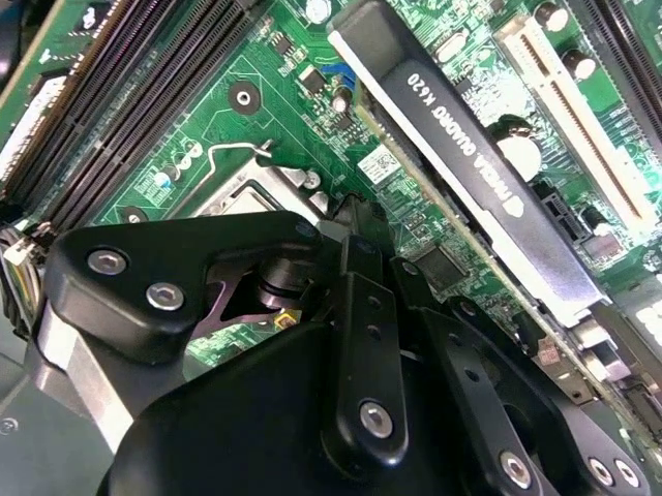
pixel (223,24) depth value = 13.0 cm.
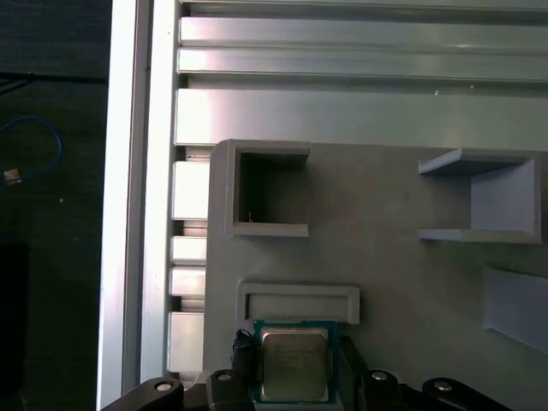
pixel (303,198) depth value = 17.4 cm.
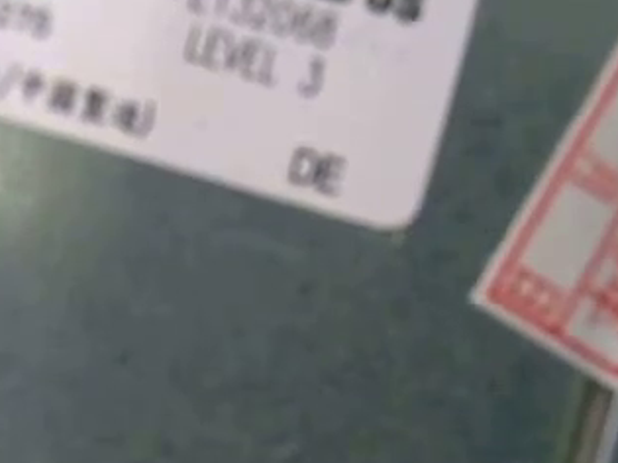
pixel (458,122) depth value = 3.0 cm.
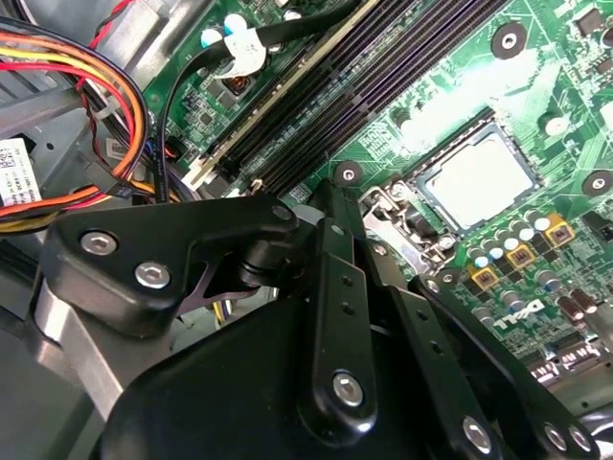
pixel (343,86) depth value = 14.1 cm.
